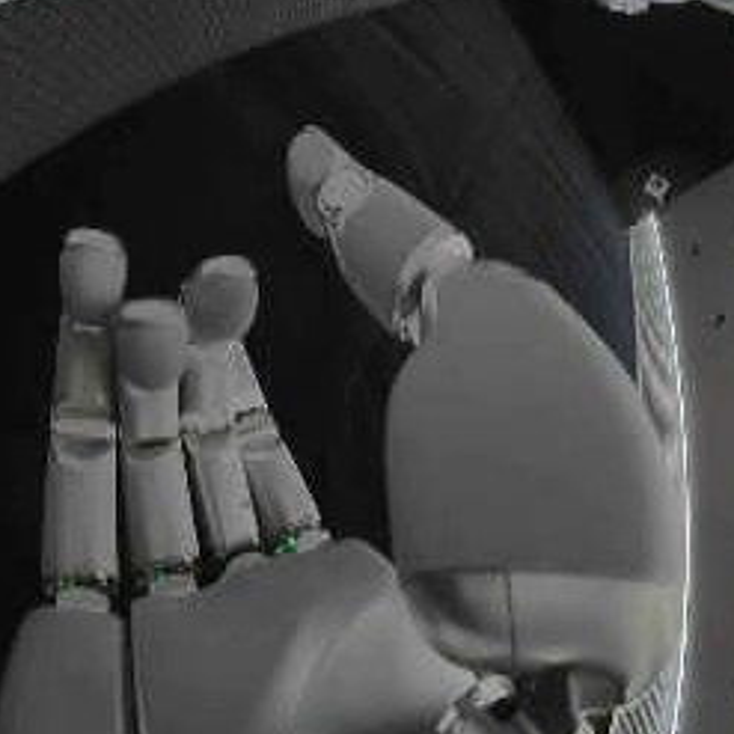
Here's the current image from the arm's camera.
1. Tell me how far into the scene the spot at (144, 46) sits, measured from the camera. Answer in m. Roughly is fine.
about 0.22 m
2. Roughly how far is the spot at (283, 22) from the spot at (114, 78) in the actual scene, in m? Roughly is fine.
about 0.24 m
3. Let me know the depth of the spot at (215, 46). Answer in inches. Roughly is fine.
about 12 in
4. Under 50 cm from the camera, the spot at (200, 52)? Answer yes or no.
yes
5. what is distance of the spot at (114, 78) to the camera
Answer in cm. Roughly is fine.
about 22 cm
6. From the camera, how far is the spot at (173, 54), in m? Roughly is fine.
about 0.26 m
